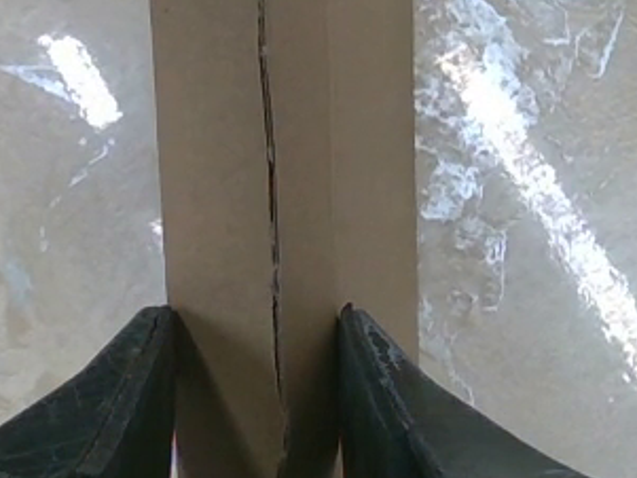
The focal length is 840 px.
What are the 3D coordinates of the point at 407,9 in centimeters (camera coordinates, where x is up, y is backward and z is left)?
(6.9, -25.2, -2.7)

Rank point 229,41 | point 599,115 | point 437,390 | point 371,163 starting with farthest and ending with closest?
1. point 599,115
2. point 371,163
3. point 229,41
4. point 437,390

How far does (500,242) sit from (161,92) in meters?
0.160

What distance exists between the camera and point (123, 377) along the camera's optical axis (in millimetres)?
105

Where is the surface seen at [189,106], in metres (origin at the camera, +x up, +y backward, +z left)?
(0.021, -0.132, 0.021)

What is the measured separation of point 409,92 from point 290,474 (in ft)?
0.497

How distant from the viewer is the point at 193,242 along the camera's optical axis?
13.4cm

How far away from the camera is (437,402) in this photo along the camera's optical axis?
0.098m

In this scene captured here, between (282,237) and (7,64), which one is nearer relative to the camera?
(282,237)

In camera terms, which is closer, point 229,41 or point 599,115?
point 229,41

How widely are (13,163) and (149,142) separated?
49 mm

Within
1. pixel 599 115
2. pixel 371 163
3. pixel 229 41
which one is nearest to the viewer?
pixel 229 41

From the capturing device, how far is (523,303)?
0.270 m

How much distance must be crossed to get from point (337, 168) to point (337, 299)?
0.98 inches

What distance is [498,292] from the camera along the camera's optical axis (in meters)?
0.270

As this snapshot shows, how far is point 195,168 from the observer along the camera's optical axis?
5.21 inches

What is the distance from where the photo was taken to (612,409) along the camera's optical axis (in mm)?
272

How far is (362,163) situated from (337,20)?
36mm

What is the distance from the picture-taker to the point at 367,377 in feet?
0.364

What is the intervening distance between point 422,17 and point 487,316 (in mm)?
97

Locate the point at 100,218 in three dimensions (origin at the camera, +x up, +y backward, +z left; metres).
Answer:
(0.007, -0.278, 0.074)

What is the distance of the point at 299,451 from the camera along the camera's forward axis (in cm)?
13.2

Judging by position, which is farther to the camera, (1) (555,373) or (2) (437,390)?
(1) (555,373)
